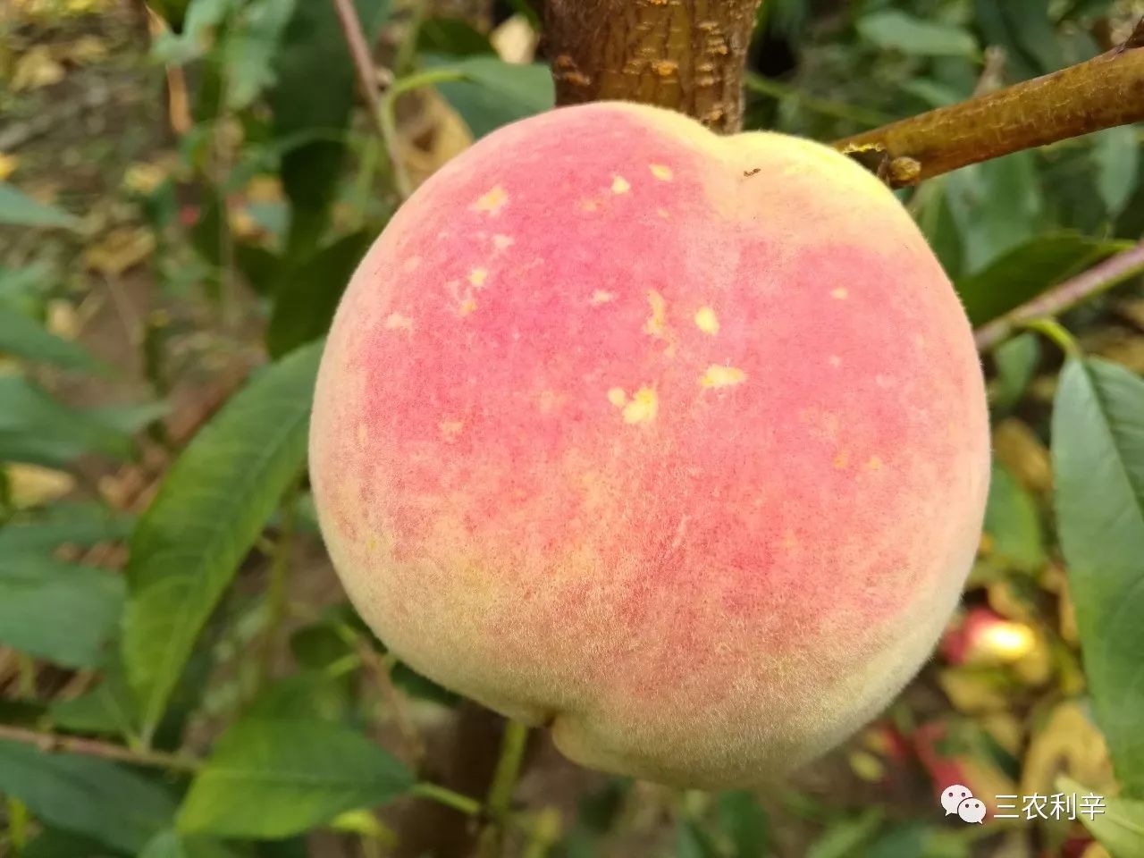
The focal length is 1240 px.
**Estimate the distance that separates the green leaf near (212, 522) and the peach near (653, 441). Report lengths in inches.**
3.0

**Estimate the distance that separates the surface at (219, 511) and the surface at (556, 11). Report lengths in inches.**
3.5

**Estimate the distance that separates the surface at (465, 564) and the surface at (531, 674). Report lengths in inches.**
0.7

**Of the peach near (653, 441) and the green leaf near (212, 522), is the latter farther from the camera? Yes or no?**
Yes

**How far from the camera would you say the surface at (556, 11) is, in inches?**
6.9

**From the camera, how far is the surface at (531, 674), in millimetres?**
154

